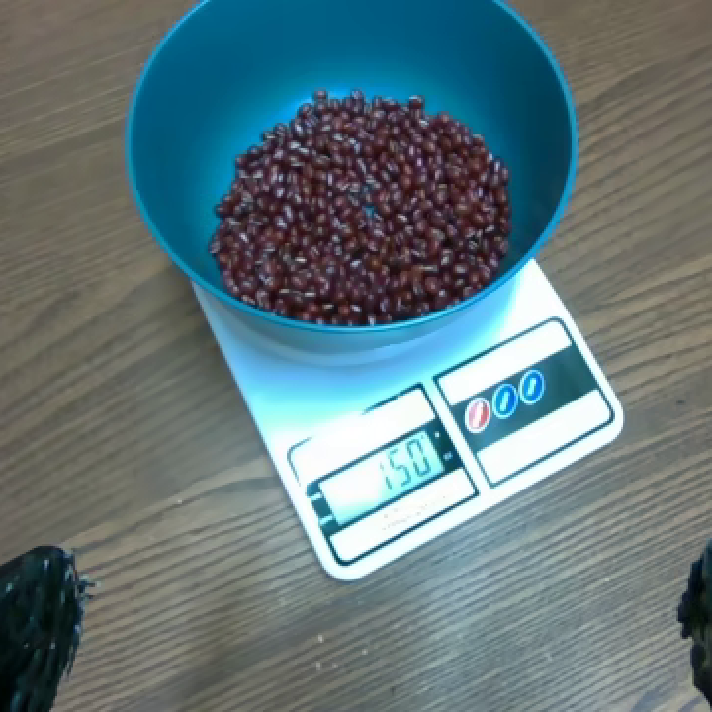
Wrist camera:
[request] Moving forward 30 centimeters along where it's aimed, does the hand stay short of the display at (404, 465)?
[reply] nope
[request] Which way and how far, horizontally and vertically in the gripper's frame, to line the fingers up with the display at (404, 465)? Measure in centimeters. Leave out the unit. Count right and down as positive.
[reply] (0.6, 9.6)
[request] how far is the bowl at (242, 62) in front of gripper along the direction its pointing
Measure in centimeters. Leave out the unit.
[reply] 24.0
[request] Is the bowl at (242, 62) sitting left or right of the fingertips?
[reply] left
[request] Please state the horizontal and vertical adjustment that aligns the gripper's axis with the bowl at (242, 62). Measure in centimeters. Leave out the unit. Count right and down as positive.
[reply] (-6.6, -6.5)
